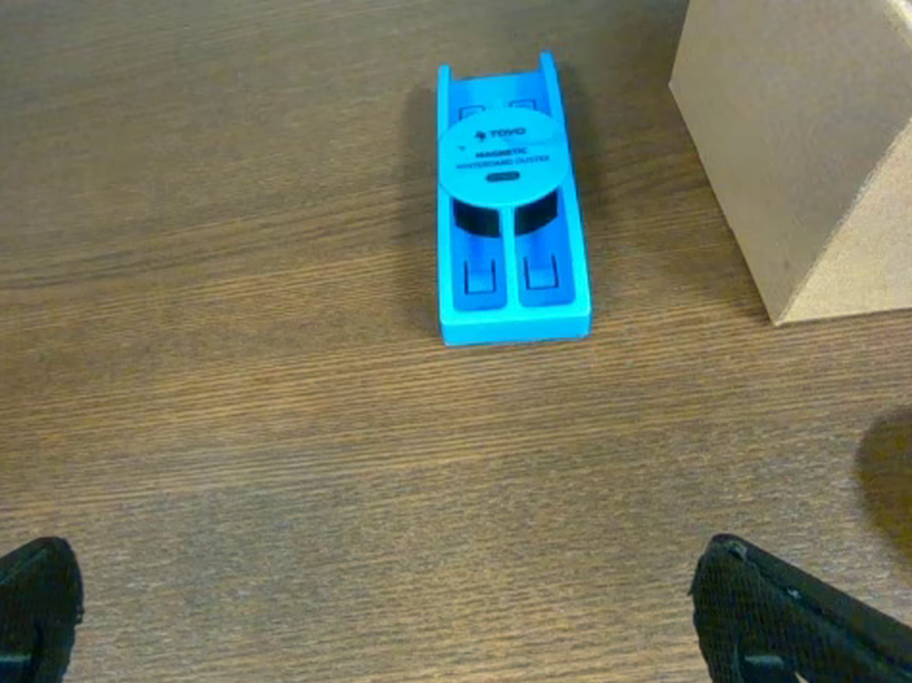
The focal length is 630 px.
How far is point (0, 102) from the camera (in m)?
0.37
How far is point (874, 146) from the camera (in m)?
0.15
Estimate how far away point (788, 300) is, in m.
0.21
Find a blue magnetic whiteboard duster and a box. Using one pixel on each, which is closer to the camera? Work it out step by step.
Blue magnetic whiteboard duster: at (513, 259), depth ≈ 22.3 cm
Box: at (841, 93), depth ≈ 16.5 cm
Depths: 16.5 < 22.3
Closer: box
